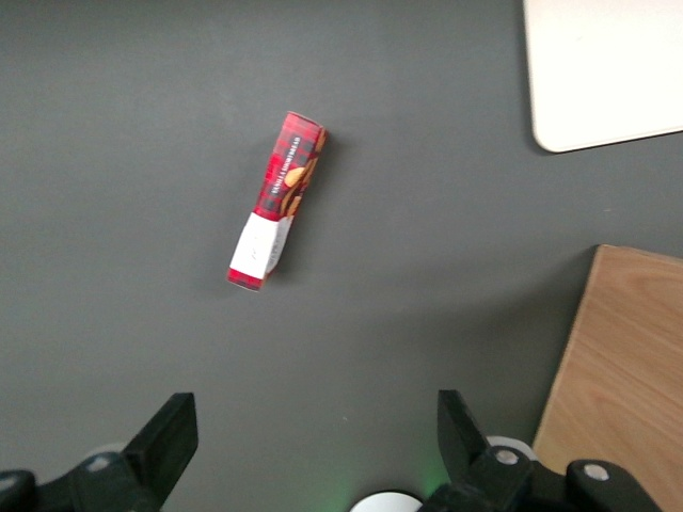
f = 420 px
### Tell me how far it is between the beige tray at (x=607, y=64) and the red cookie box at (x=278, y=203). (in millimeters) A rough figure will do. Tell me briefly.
Straight line: 456 millimetres.

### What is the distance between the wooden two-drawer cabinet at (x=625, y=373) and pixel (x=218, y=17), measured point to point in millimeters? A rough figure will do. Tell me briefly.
Around 658 millimetres, point to point.

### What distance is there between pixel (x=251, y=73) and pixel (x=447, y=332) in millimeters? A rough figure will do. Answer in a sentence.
I'd say 448 millimetres.

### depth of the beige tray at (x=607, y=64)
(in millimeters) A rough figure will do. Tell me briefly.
Estimated at 526 millimetres.

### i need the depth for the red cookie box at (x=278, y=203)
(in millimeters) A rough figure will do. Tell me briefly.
Depth: 468 millimetres.

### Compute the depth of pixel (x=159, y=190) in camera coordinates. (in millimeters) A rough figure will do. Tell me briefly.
Around 566 millimetres.

